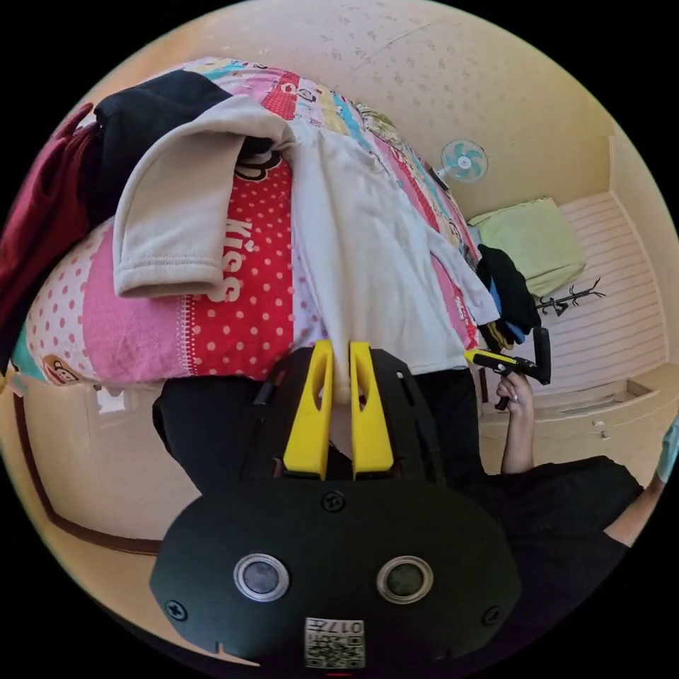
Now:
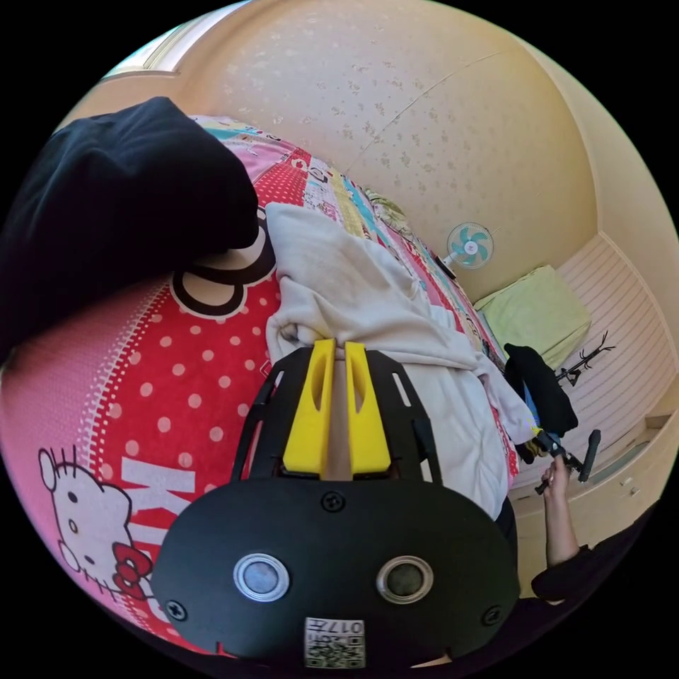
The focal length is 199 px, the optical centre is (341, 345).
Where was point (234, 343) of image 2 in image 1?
[265, 189]
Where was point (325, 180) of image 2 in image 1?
[313, 99]
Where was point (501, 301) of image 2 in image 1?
[496, 221]
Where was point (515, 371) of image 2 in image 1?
[486, 270]
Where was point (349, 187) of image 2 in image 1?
[338, 102]
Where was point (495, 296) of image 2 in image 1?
[491, 215]
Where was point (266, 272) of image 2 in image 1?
[275, 164]
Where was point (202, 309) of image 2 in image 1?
[248, 178]
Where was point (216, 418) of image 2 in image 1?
[261, 209]
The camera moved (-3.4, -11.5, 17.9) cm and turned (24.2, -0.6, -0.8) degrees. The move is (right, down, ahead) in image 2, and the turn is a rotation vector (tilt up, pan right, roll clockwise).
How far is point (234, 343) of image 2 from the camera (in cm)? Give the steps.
Same point in image 1: (265, 189)
Lens distortion: too large to triangulate
Depth ≈ 12.3 cm
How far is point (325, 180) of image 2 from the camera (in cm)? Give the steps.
Same point in image 1: (313, 99)
Lens distortion: too large to triangulate
Depth ≈ 64.5 cm
